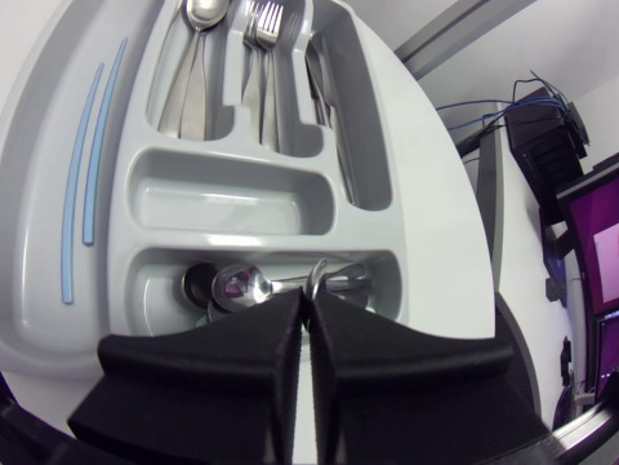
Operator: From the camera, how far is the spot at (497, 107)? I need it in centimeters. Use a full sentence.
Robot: The camera sees the spot at (497, 107) at a depth of 76.5 centimeters.
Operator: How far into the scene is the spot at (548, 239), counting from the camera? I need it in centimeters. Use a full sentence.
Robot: The spot at (548, 239) appears at a camera distance of 69.0 centimeters.
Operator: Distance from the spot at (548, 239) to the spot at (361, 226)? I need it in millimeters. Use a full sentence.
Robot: The distance from the spot at (361, 226) to the spot at (548, 239) is 860 millimeters.
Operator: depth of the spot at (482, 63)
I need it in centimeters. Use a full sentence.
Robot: The spot at (482, 63) appears at a camera distance of 71.6 centimeters.
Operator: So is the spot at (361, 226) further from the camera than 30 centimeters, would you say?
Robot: no
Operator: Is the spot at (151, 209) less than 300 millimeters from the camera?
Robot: yes
